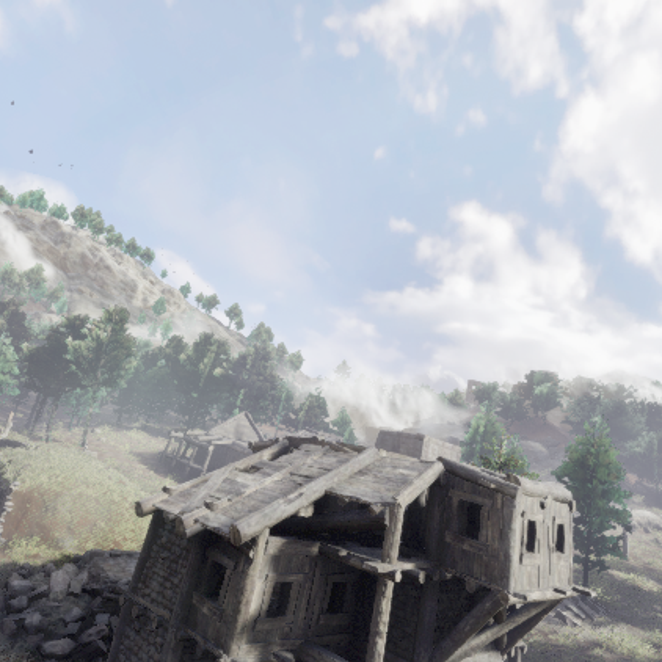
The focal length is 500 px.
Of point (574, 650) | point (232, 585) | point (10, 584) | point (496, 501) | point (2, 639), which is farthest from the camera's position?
point (574, 650)

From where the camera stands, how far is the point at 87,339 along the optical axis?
154 ft

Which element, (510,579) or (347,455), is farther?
(347,455)

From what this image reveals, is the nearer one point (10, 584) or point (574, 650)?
point (10, 584)

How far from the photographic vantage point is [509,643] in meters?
16.6

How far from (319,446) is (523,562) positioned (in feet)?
26.0

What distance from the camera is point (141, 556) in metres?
15.5

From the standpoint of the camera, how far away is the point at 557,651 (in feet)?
78.8

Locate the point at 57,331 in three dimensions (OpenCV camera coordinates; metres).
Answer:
(-26.84, 0.41, 48.28)

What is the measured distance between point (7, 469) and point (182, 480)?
72.6ft

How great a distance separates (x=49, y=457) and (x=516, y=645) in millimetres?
27293

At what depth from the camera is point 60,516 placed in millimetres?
25766

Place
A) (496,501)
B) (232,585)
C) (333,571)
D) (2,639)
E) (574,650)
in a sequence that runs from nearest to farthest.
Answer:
(232,585), (496,501), (333,571), (2,639), (574,650)

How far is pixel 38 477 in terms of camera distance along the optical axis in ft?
86.0

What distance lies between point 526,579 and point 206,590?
8957 mm

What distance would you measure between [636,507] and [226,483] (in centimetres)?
7919

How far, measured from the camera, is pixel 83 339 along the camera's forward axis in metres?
49.3

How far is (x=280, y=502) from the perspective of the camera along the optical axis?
44.5ft

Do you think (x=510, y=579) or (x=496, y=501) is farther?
(x=496, y=501)

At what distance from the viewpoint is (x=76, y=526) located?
2613cm

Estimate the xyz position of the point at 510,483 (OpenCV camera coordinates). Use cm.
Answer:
(498, 436, 1395)

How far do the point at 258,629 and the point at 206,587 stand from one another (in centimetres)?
192

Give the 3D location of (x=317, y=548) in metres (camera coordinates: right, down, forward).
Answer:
(-0.41, 6.47, 14.40)
